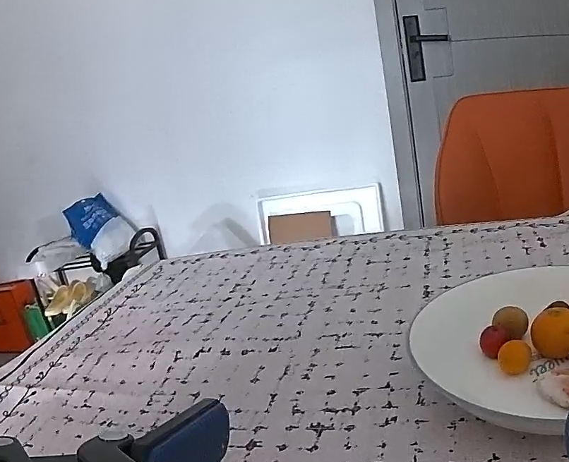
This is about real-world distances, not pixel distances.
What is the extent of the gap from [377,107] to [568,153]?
3.408 ft

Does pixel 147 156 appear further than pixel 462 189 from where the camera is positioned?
Yes

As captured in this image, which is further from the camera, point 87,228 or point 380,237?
point 87,228

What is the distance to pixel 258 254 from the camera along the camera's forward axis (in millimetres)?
714

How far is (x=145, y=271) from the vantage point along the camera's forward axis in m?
0.760

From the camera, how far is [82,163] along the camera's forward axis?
221.0 cm

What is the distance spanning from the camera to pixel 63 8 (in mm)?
2011

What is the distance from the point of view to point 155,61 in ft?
6.524

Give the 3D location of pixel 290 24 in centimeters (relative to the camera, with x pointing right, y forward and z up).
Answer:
(-0.4, 181.9, 74.9)

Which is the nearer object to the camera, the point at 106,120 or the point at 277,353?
the point at 277,353

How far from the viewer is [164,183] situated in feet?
7.019

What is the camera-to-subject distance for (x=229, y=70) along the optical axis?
1.932 metres

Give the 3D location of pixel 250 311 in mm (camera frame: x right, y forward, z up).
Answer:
(-36, 533, -81)

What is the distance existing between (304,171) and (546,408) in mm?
1722

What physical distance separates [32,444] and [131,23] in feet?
6.331

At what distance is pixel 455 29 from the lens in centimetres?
166.7

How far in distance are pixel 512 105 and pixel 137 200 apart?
1680 mm
